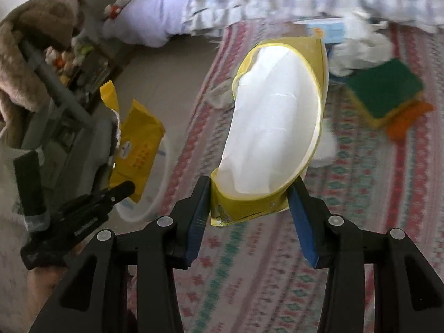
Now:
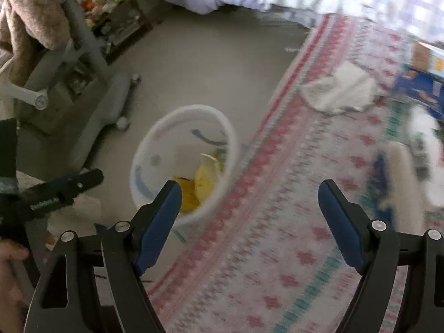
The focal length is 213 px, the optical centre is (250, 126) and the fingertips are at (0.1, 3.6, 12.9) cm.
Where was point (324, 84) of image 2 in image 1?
[223, 86]
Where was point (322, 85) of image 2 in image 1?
[221, 88]
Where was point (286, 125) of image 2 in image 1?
[200, 126]
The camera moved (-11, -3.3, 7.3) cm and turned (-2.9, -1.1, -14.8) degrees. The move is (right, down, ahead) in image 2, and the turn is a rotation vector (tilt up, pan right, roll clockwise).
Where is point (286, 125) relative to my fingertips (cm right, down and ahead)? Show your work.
Same point in image 1: (200, 126)
Lens distortion: small
Without the rotation = (200, 126) rotated by (2.9, 1.1, 14.8) degrees = (207, 103)
Disparity in x = 207 - 286 = -79 px
Pixels from centre = 207 - 250 = -43 px
Depth = (focal length · move right - pixels from centre · move ahead) / disparity = (213 · (-11) - (-43) · 7.3) / (-79) = (-2343 - (-313.9)) / (-79) = -2029.1 / (-79) = 25.7 cm
Right of the camera = (x - centre x) · depth / focal length = (286 - 250) · 25.7 / 213 = 4.3 cm
Down from the camera = (y - centre y) · depth / focal length = (125 - 126) · 25.7 / 213 = -0.1 cm
Offset = (right, down, depth) - fingertips = (4.3, -0.1, 25.7) - (0.1, 3.6, 12.9) = (4.2, -3.7, 12.8) cm
Between the fingers? no
